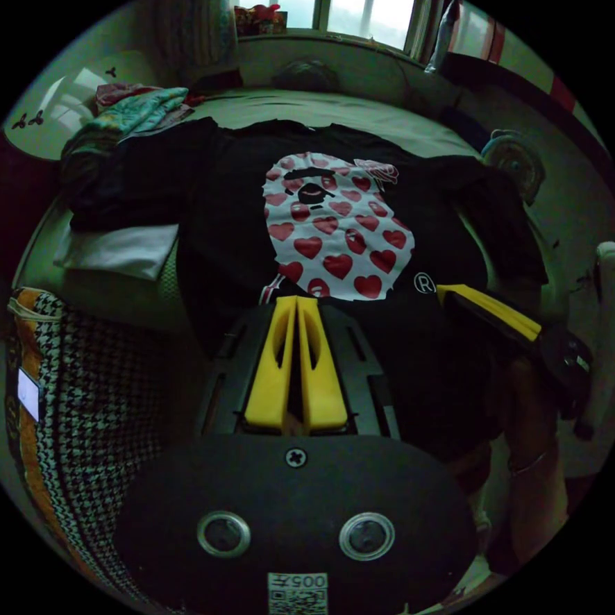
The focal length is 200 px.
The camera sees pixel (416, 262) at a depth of 25.6 cm.
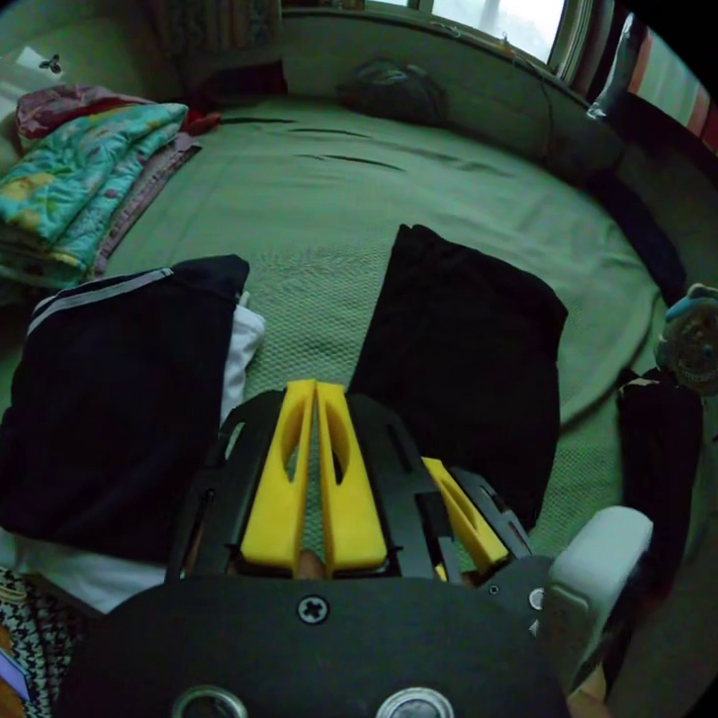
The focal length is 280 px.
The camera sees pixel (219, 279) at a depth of 23.8 cm.
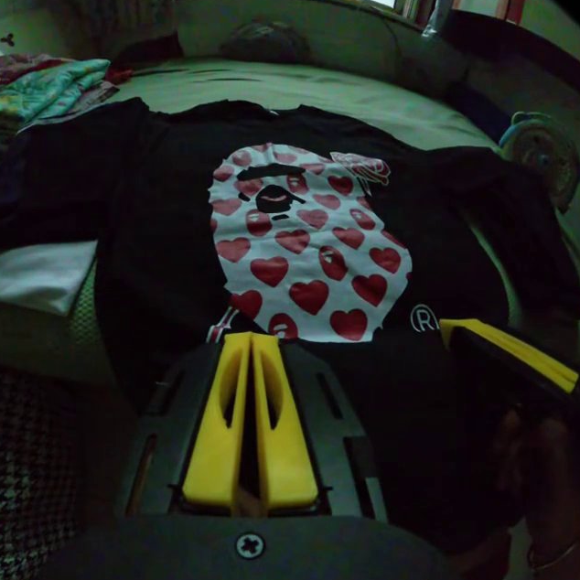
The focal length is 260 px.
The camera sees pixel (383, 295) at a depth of 26.3 cm.
